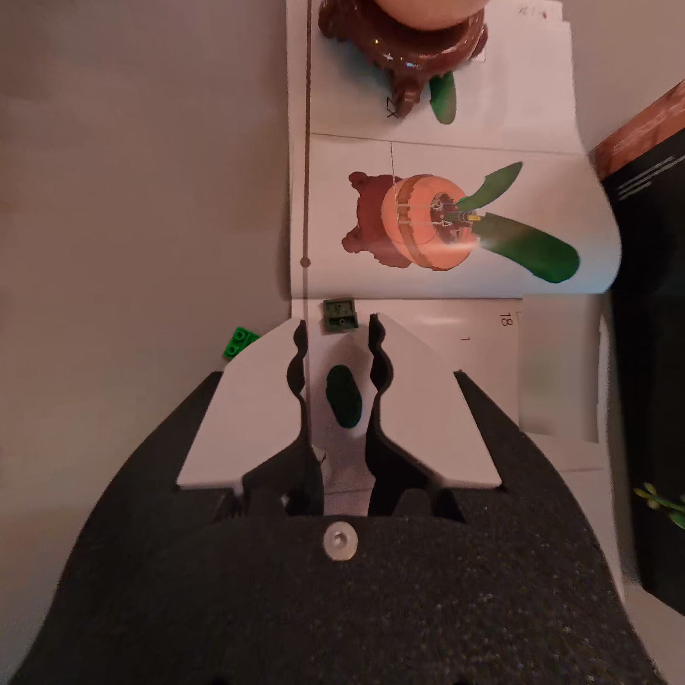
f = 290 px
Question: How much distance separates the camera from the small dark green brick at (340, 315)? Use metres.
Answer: 0.146

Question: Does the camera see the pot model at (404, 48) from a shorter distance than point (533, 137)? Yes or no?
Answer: Yes.

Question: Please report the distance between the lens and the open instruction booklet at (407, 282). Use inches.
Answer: 5.8

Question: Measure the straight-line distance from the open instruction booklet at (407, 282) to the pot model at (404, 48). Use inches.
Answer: 4.4

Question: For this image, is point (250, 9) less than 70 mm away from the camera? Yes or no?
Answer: No.

